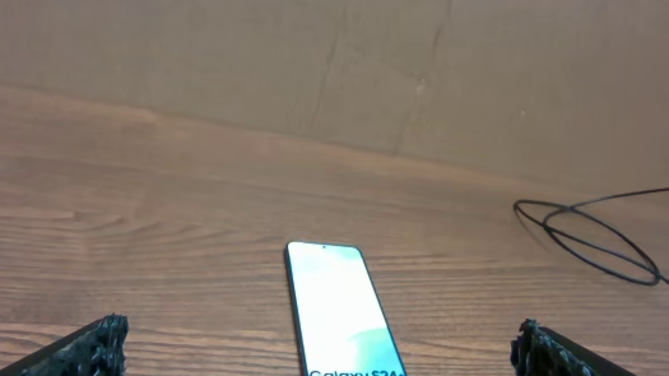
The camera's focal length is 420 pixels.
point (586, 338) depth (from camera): 0.402 meters
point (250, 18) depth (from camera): 0.546 meters
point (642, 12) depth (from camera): 0.648 meters
